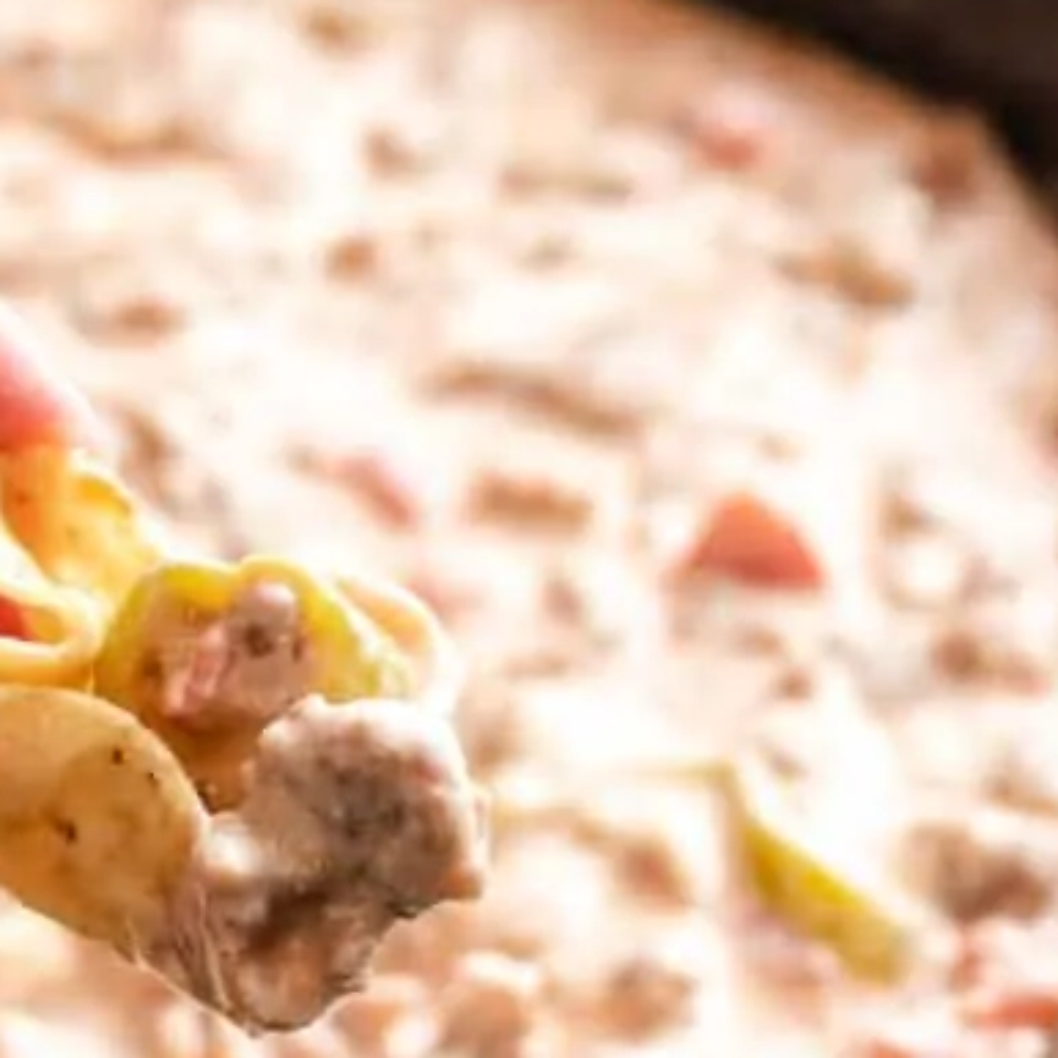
Give me the range from the camera to the scoop-shaped tortilla chip at pixel [143, 700]. Reply in plain English. 46.9 cm from the camera.
